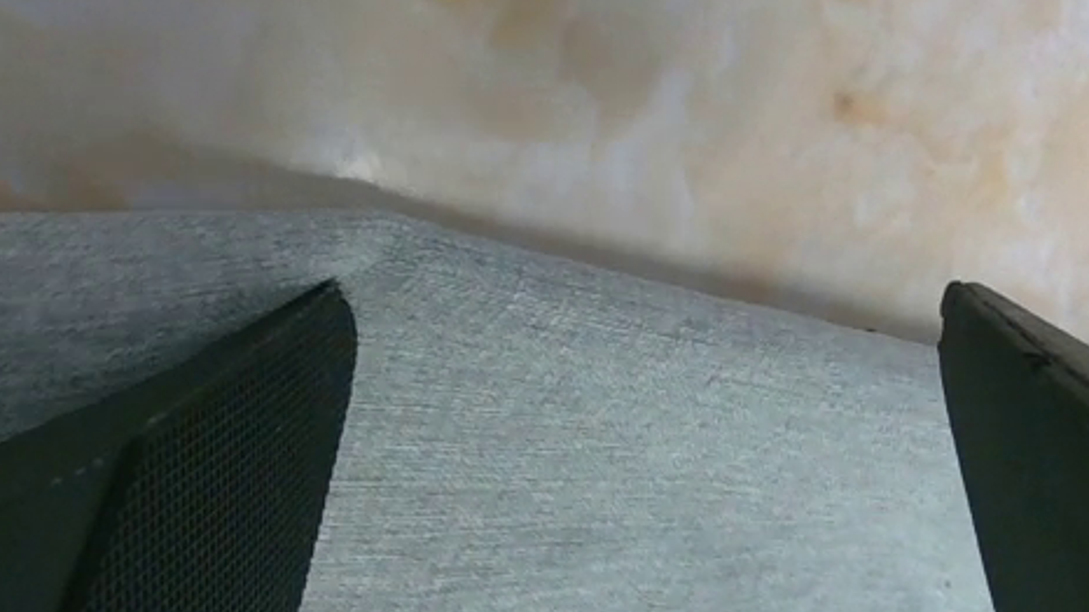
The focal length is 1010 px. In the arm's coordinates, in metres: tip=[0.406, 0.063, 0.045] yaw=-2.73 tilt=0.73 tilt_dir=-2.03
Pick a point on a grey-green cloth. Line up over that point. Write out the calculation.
Grey-green cloth: pixel (646, 536)
Where the gripper would land: (550, 236)
Offset right in the picture ≈ 0.022 m
Offset up in the picture ≈ -0.080 m
Picture right, in the arm's axes = (cos(yaw), sin(yaw)) = (cos(-2.73), sin(-2.73)) = (-0.916, -0.400)
Picture up, in the arm's axes = (-sin(yaw), cos(yaw)) = (0.400, -0.916)
Move = offset right × picture right + offset up × picture up = 0.022 × (-0.916, -0.400) + (-0.080) × (0.400, -0.916) = (-0.052, 0.064) m
Goal = tip + move = (0.406, 0.063) + (-0.052, 0.064) = (0.354, 0.127) m
Distance to move = √((-0.052)² + 0.064²) = 0.082 m
Lined up before moving (within 0.02 m)? 0.082 ≥ 0.02, so no
